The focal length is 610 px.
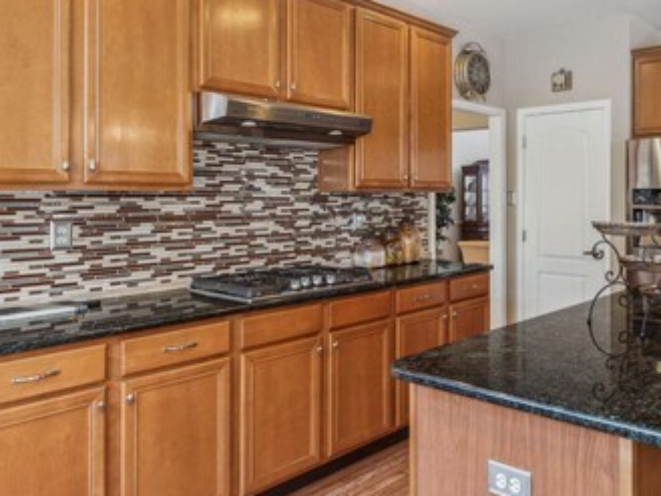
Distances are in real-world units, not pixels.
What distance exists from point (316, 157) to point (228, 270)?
0.82 meters

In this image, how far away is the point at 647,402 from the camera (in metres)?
1.24

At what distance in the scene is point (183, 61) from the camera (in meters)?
2.68

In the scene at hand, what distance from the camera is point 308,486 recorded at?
10.0 ft

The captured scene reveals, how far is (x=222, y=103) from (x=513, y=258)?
2973 mm

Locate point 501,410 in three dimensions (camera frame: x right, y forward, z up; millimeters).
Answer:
(401, 1404, -376)

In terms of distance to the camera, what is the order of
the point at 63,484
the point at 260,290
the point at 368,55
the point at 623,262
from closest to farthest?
the point at 623,262
the point at 63,484
the point at 260,290
the point at 368,55

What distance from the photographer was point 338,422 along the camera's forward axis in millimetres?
3075

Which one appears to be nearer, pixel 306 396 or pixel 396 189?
pixel 306 396

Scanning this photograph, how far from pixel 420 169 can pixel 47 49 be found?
6.77ft

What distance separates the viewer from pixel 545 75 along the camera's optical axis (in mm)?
4506

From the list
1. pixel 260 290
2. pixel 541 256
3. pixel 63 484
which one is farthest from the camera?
pixel 541 256

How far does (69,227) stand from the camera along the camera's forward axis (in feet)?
9.10

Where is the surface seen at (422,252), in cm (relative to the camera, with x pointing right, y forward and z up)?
(67, 431, -2)

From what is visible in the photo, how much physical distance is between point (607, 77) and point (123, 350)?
11.9 ft

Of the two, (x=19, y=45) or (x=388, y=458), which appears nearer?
(x=19, y=45)

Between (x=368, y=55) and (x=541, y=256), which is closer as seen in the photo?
(x=368, y=55)

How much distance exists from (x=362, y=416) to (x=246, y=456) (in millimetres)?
661

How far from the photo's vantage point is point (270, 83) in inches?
117

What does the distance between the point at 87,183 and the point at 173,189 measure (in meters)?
0.33

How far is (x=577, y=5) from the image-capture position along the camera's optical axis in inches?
151

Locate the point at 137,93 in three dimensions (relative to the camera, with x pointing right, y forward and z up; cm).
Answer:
(-74, 259, 62)

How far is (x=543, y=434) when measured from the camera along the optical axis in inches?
52.3
